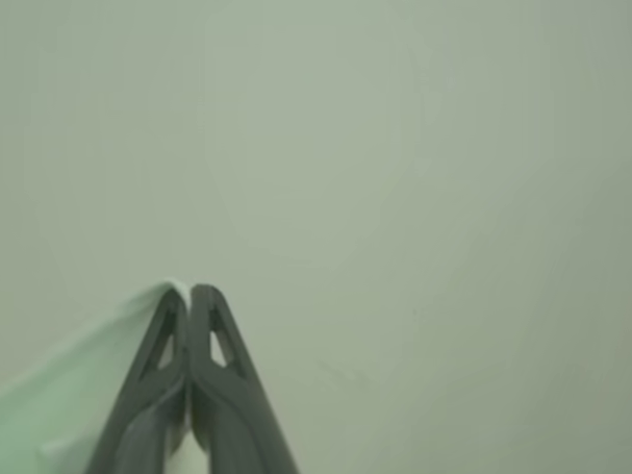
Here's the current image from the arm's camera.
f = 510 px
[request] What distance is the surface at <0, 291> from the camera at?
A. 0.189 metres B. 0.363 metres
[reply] B
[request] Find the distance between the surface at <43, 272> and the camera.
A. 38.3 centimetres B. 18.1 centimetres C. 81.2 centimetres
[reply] A
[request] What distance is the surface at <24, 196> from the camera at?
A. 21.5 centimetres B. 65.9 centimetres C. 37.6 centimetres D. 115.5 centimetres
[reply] C
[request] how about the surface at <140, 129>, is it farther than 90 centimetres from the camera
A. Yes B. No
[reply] B
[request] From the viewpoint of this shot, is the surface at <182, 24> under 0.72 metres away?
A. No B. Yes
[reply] B
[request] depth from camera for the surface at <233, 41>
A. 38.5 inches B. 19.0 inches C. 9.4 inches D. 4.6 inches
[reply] B
